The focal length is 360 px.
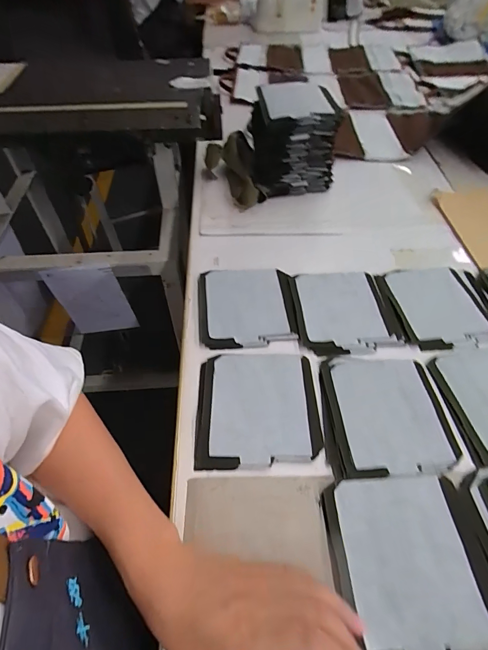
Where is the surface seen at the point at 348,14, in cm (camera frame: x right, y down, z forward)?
(47.8, -142.3, 164.0)

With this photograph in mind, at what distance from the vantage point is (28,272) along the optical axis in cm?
72.5

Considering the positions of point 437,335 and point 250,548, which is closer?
point 250,548

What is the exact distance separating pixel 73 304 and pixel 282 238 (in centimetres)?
50.8

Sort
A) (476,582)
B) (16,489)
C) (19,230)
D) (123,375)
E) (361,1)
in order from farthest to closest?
(361,1), (123,375), (19,230), (476,582), (16,489)

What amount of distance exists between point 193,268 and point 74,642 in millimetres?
439

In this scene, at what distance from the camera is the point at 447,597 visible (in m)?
0.30

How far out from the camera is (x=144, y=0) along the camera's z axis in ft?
5.14

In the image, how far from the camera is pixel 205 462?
0.37 m

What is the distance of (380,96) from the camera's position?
1054 mm

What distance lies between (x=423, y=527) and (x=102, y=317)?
0.75 meters

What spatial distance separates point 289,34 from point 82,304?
1235mm

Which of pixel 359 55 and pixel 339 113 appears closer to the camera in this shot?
pixel 339 113

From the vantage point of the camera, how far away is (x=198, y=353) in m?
0.46

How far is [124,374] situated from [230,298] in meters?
0.70

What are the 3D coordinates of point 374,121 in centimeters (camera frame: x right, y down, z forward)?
(33.8, -52.9, 93.0)

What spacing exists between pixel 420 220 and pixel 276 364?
0.41 metres

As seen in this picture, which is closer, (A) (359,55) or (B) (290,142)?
(B) (290,142)

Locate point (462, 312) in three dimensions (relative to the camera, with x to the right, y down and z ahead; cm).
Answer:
(30.5, -1.7, 49.9)

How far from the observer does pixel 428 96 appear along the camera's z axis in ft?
3.23

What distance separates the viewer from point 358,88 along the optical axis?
1.06m

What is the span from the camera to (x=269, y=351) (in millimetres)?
464

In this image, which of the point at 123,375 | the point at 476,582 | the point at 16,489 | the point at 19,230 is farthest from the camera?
the point at 123,375
